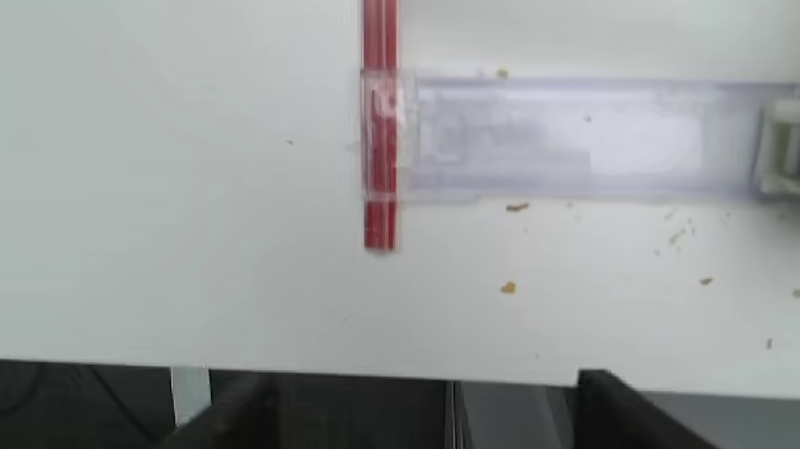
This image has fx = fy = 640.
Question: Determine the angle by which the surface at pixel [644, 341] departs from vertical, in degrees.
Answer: 90

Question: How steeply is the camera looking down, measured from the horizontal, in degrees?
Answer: 74

